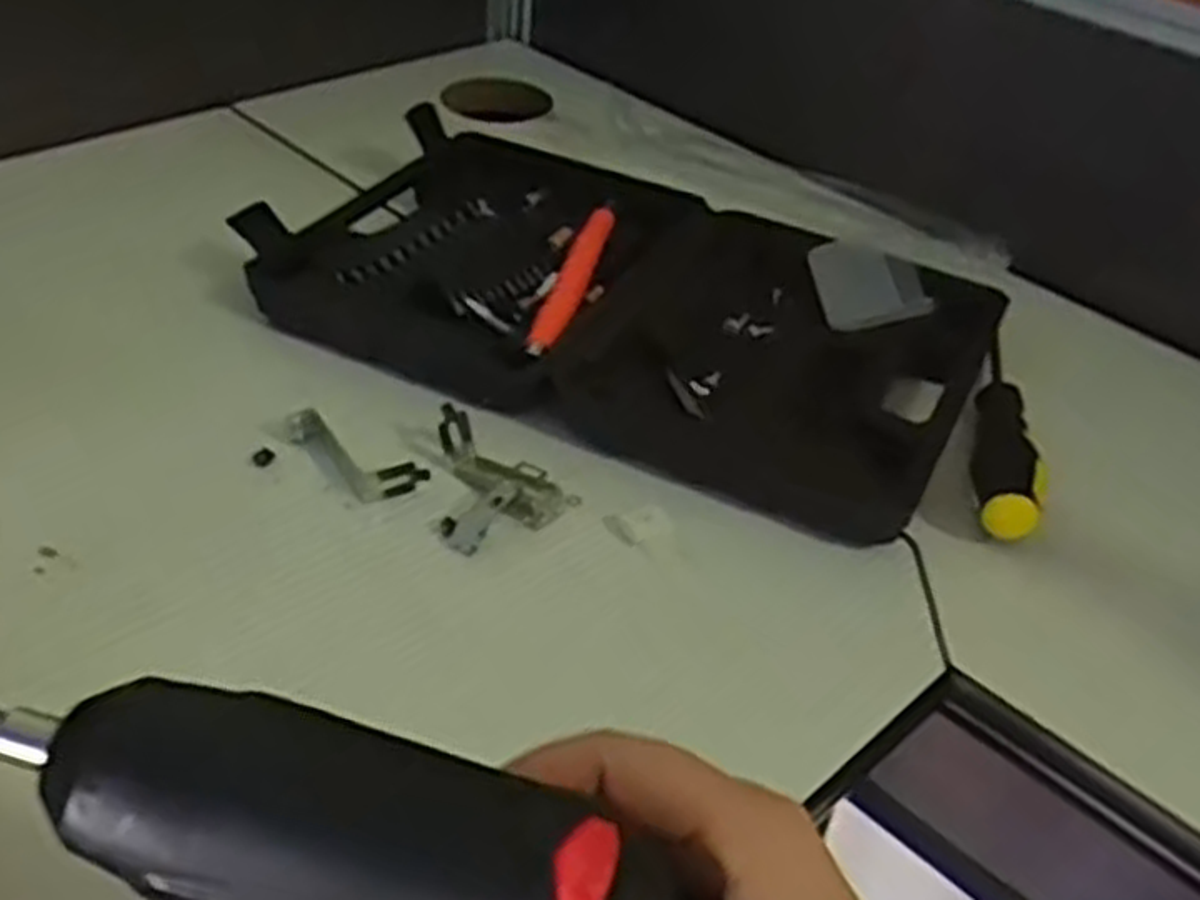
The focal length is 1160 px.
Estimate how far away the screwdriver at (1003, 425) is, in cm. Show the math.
Edge pixels: (994, 336), (1034, 530)
Physical span across the line of sight ≈ 9.1 cm
Span in the image = √((1034 − 994)² + (530 − 336)²) = 198 px
Depth = focal length × physical span ÷ span in the image = 1160 × 9.1 ÷ 198 = 53.3 cm
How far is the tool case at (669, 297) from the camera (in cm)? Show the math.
Edge pixels: (229, 219), (943, 453)
Physical span across the line of sight ≈ 38.3 cm
Span in the image = √((943 − 229)² + (453 − 219)²) = 751 px
Depth = focal length × physical span ÷ span in the image = 1160 × 38.3 ÷ 751 = 59.2 cm
